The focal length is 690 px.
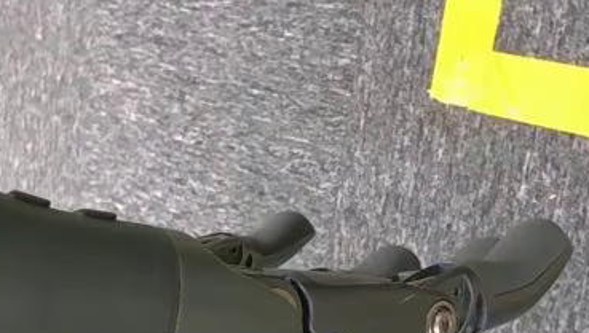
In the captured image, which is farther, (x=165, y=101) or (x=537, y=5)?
(x=165, y=101)

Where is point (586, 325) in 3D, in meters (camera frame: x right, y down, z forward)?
(0.243, 0.133, 0.547)

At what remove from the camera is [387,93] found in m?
0.665

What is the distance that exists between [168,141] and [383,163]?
324mm

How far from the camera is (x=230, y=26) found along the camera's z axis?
2.628 ft

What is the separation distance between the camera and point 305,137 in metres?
0.737

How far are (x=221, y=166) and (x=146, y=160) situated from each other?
0.138 metres

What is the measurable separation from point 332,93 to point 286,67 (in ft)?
0.228

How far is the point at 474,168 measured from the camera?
1.992 ft

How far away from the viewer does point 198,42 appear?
2.749 feet

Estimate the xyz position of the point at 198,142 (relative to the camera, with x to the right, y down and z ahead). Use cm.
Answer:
(-11.2, -2.9, 84.9)

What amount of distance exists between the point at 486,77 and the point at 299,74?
0.218m

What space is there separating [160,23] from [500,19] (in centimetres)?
46.0

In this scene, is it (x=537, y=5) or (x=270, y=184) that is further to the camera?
(x=270, y=184)

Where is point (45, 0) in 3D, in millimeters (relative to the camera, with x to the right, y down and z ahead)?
(-359, -243, 1048)

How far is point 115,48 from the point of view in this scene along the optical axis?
0.944m

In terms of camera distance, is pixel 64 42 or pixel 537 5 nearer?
pixel 537 5

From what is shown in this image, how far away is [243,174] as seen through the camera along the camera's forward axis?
31.54 inches

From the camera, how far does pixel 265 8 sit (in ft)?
2.501

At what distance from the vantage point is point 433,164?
63.5 cm

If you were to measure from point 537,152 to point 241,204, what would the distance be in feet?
1.188
